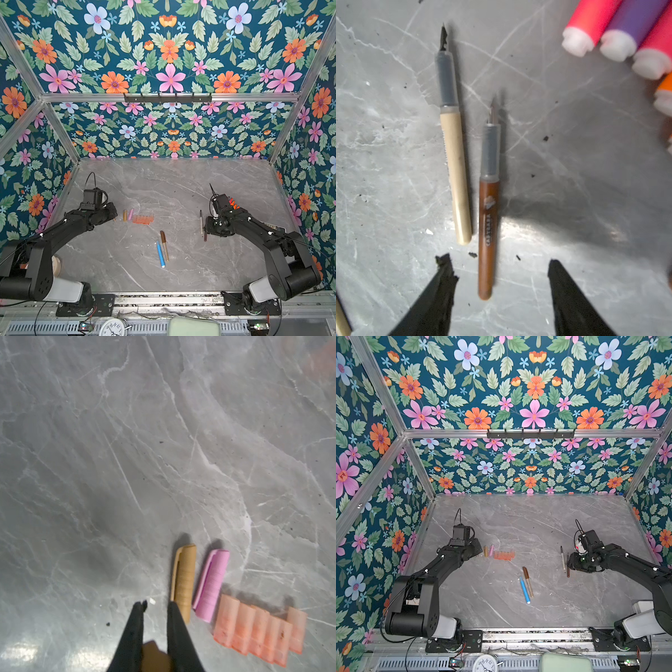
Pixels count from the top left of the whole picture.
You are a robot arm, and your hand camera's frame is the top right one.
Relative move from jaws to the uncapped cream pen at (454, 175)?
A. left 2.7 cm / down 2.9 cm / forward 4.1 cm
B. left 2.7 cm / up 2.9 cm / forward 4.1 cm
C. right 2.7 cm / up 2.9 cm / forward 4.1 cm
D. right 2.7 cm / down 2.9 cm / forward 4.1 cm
B
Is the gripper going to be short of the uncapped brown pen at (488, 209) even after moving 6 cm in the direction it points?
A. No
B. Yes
A
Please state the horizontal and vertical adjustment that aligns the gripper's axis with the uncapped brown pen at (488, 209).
Left 0.5 cm / up 1.5 cm
